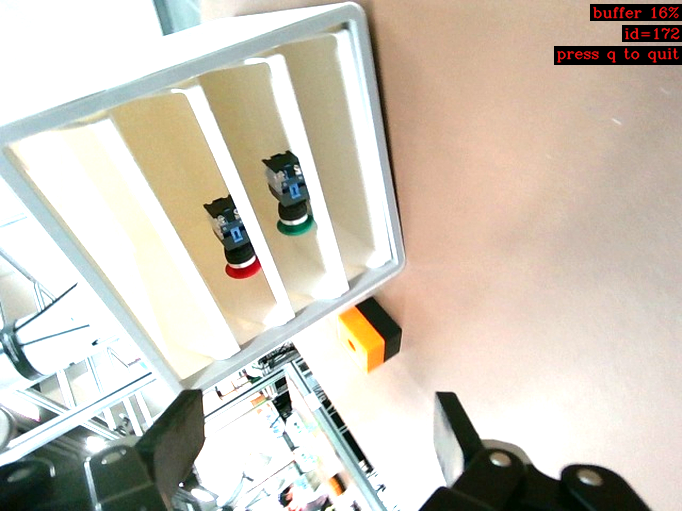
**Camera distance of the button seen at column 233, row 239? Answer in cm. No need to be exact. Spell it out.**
Thirty-nine centimetres

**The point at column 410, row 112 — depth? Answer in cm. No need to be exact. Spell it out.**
Thirty-six centimetres

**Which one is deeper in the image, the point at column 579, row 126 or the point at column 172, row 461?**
The point at column 579, row 126

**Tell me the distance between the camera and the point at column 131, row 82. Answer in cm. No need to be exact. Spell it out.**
Twenty-seven centimetres

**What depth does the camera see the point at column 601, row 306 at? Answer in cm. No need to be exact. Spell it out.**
Twenty-eight centimetres

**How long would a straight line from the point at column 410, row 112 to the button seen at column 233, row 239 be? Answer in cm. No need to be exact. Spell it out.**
Twenty centimetres

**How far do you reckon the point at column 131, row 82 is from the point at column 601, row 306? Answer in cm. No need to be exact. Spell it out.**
Thirty-five centimetres

